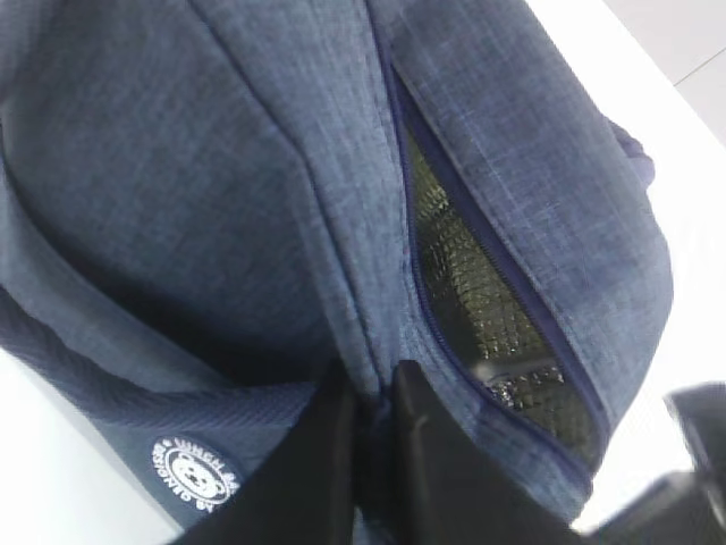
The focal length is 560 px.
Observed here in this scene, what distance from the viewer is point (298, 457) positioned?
81 mm

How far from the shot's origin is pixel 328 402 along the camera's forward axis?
96mm

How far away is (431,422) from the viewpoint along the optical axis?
90mm

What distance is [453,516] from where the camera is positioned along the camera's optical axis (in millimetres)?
66

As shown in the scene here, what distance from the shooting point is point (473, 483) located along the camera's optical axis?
74mm

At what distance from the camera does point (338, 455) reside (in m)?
0.082

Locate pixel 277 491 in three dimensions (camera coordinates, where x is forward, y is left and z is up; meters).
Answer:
(0.072, 0.011, -0.030)

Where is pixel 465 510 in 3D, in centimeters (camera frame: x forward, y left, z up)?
(6.7, -1.2, -3.1)

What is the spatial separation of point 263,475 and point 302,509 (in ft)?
0.035

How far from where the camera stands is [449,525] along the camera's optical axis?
0.210 ft

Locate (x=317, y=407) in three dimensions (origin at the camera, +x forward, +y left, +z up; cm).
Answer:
(9.7, 0.8, -2.7)

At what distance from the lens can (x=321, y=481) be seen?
0.074m

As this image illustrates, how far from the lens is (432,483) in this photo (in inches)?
2.90

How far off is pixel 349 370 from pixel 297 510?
0.034 metres
